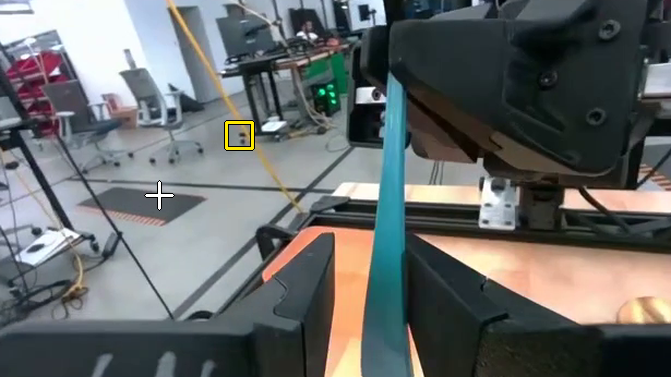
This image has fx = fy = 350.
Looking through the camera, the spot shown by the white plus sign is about 3.24 metres away.
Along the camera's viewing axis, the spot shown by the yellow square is 4.70 metres out.
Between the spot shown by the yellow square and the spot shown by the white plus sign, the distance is 1.69 metres.
